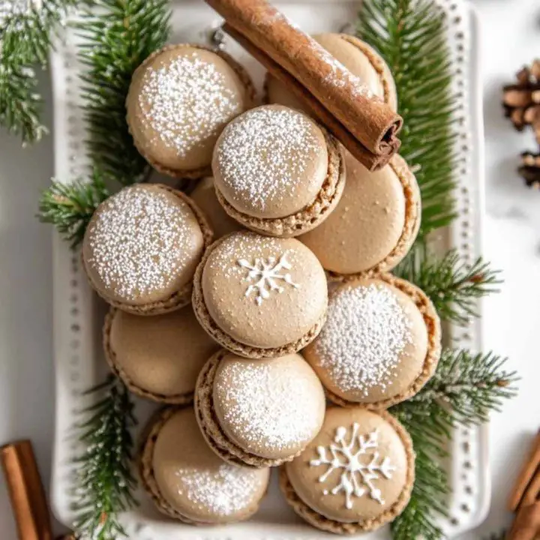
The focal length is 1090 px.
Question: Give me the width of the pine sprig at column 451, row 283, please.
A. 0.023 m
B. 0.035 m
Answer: A

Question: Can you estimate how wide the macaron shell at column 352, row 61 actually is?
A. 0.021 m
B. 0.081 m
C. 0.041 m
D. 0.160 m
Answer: C

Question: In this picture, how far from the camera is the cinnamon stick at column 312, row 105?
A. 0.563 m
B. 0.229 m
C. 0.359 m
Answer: C

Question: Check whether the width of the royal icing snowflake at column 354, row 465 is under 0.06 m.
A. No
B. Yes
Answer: B

